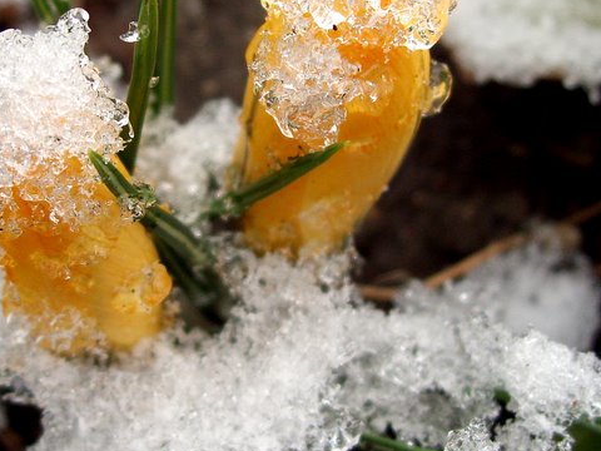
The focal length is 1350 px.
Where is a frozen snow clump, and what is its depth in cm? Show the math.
Location: (38, 125)
Opposite edges: (24, 226), (70, 10)
Span in the image = sqrt((70 - 24)^2 + (226 - 10)^2) = 221 px
Actual span: about 1.7 cm
Distance = focal length * actual span / span in the image = 1350 * 1.7 / 221 = 10.4 cm
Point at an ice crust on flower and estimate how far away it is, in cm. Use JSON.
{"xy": [343, 8], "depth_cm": 10.2}
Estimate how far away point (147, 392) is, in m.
0.134
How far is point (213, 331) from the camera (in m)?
0.143
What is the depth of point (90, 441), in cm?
13.3
